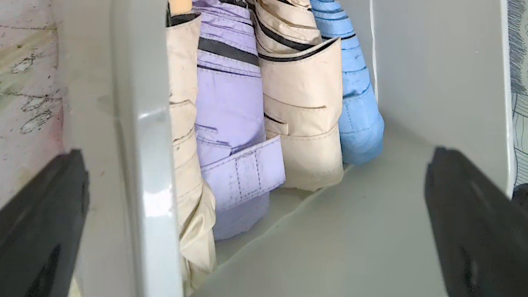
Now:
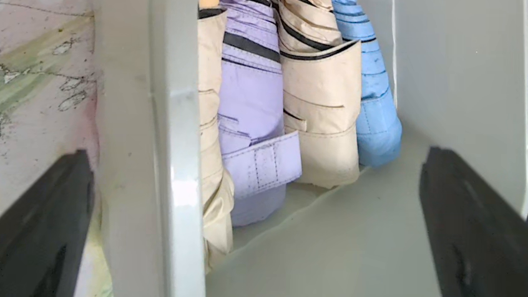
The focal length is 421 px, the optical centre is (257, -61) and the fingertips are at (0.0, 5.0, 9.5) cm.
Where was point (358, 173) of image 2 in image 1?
[342, 173]
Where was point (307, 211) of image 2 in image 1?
[292, 217]
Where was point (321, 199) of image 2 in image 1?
[306, 203]
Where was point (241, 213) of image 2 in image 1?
[223, 227]
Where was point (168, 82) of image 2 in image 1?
[137, 96]
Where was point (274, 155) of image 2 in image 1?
[256, 162]
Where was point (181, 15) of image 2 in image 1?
[150, 22]
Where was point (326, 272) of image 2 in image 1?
[314, 280]
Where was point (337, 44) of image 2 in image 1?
[317, 43]
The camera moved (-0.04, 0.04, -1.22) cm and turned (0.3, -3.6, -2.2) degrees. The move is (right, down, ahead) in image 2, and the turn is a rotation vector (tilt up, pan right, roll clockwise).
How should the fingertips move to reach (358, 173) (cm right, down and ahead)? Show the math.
In image 1: (342, 173)
Lens distortion: small
Without the rotation = (342, 173) rotated by (-0.3, 3.6, 2.2) degrees = (361, 183)
Parallax in y = 183 - 173 = 10 px
Pixels from centre = 183 - (-61) = 244 px
Depth = (focal length * move down - pixels from centre * move ahead) / parallax = (421 * 0.04 - 244 * (-1.22)) / 10 = (16.84 - (-297.68)) / 10 = 314.52 / 10 = 31.5 cm
Right of the camera ~ 7.6 cm
Down from the camera ~ 16.4 cm
From the fingertips = (right, down, depth) - fingertips = (7.6, 16.4, 31.5) - (0.0, 5.0, 9.5) = (7.6, 11.4, 22.0) cm
Between the fingers? no
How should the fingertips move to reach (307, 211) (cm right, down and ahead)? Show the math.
In image 1: (292, 217)
Lens distortion: small, but non-square pixels can throw off triangulation
Depth by eye ~ 30.9 cm
Right of the camera ~ 3.7 cm
Down from the camera ~ 18.7 cm
From the fingertips = (right, down, depth) - fingertips = (3.7, 18.7, 30.9) - (0.0, 5.0, 9.5) = (3.7, 13.7, 21.4) cm
Between the fingers? no
